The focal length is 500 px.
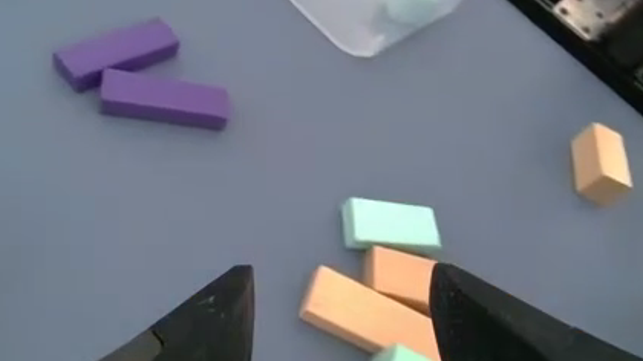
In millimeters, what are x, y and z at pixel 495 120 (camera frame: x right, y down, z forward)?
(148, -51, 435)

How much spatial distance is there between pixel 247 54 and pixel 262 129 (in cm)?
6.8

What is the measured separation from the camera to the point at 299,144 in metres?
0.337

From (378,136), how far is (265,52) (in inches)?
4.13

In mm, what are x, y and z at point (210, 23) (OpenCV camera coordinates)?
(-82, -115, 368)

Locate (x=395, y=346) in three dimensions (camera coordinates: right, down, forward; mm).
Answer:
(38, 86, 254)

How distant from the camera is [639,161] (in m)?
0.488

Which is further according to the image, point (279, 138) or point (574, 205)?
point (574, 205)

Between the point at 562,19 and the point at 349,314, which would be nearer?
the point at 349,314

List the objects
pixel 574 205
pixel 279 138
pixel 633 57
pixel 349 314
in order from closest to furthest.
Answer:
1. pixel 349 314
2. pixel 279 138
3. pixel 574 205
4. pixel 633 57

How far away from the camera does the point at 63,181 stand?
0.259 metres

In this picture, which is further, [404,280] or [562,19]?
[562,19]

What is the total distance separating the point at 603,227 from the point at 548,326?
1.288ft

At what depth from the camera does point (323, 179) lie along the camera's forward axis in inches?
12.97

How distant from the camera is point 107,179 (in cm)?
27.0

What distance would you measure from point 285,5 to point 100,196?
231 millimetres

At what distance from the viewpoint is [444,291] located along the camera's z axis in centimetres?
9.6

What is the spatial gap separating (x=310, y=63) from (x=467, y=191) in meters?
0.154

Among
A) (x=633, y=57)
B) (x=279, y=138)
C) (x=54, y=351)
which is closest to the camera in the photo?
(x=54, y=351)

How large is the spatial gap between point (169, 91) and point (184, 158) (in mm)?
43

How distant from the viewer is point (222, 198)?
0.957 ft

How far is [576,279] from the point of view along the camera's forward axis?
37.0cm

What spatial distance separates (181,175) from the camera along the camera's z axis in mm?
289
